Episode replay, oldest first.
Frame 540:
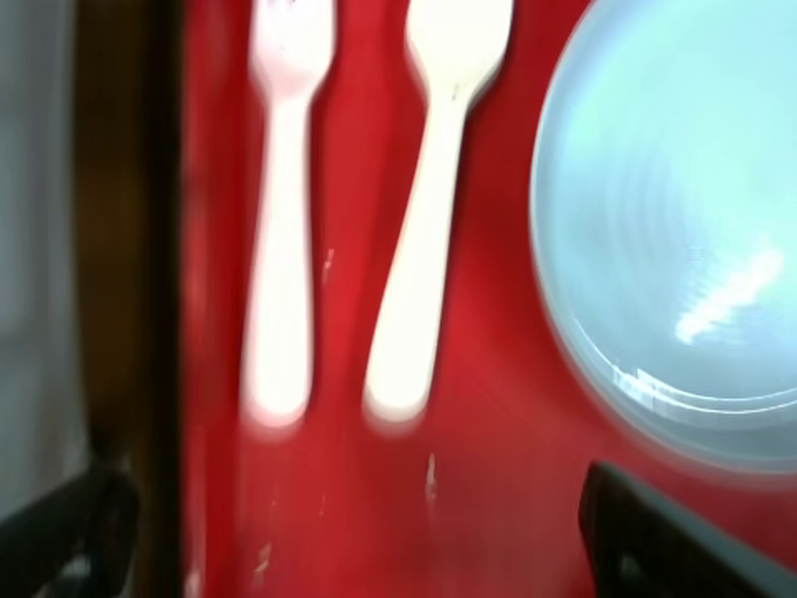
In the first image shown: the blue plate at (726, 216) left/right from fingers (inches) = right 5.2
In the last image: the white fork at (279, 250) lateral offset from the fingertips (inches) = left 1.0
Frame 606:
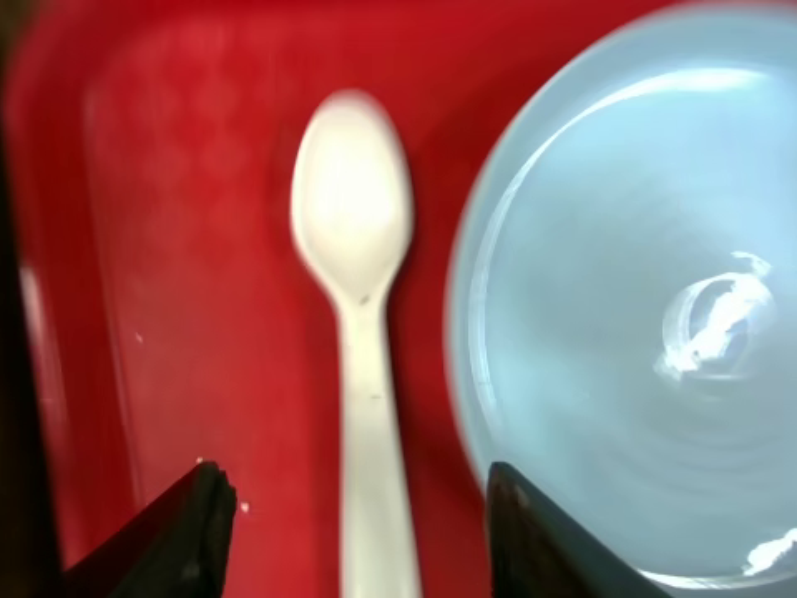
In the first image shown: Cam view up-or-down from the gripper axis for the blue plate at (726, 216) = up
